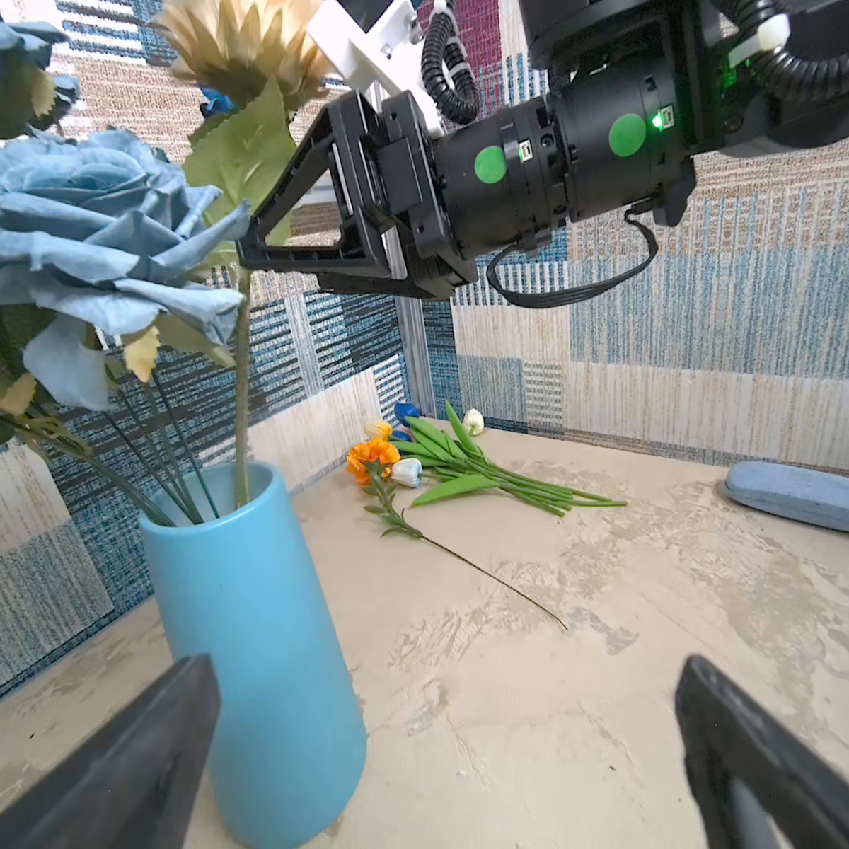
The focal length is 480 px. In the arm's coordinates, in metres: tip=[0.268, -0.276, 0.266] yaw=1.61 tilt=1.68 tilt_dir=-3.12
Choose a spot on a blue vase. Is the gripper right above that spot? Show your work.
Blue vase: pixel (234, 576)
Where the gripper would land: below the image
Gap right in the image ≈ -0.111 m
Gap up in the image ≈ 0.129 m
Image right, in the arm's axes = (cos(yaw), sin(yaw)) = (cos(1.61), sin(1.61)) = (-0.039, 0.999)
Image up, in the arm's axes = (-sin(yaw), cos(yaw)) = (-0.999, -0.039)
Move = gap right × image right + gap up × image up = -0.111 × (-0.039, 0.999) + 0.129 × (-0.999, -0.039) = (-0.125, -0.116) m
Goal = tip + move = (0.268, -0.276) + (-0.125, -0.116) = (0.143, -0.392) m
Length of the move = √((-0.125)² + (-0.116)²) = 0.171 m
Lined up (within 0.02 m)? 0.171 ≥ 0.02, so no
